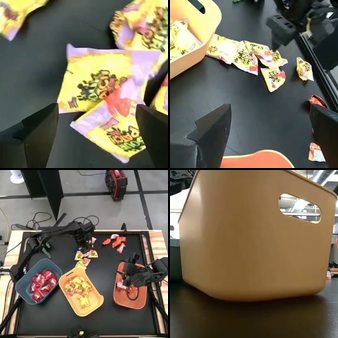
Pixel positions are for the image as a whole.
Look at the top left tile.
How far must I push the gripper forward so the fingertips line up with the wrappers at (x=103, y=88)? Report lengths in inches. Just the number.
1.1
